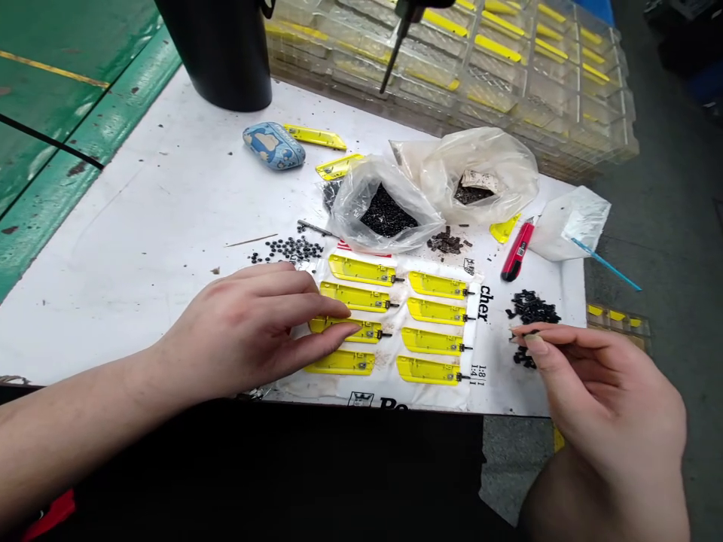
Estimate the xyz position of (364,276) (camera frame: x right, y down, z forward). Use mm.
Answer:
(3, 8, 261)

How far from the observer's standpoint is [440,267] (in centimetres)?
28.9

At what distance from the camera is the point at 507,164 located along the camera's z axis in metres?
0.319

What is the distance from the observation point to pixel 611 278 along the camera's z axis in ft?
5.379

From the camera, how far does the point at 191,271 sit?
222 millimetres

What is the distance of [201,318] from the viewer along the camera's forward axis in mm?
139

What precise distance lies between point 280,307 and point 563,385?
234 mm

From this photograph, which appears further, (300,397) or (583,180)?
(583,180)

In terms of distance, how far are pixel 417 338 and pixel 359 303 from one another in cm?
8.2

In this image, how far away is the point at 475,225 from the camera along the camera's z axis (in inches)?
12.75

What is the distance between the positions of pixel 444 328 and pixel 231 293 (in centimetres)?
22.5

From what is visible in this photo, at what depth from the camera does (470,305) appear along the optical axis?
28.9 cm

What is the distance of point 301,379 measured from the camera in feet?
0.720

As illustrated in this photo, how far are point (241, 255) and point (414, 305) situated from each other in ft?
0.636

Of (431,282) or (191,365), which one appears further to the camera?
(431,282)

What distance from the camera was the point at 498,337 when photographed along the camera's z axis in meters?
0.287

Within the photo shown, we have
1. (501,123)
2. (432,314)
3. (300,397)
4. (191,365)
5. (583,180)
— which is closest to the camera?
(191,365)

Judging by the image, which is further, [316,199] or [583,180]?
[583,180]

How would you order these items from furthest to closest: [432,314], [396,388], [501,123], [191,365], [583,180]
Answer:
[583,180] > [501,123] > [432,314] > [396,388] > [191,365]

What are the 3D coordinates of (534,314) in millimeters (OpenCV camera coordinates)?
(225, 76, 304)

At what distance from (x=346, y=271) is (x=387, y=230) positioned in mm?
82

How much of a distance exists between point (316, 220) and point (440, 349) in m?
0.235

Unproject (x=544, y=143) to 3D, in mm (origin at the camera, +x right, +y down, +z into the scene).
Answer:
(278, -257, 360)
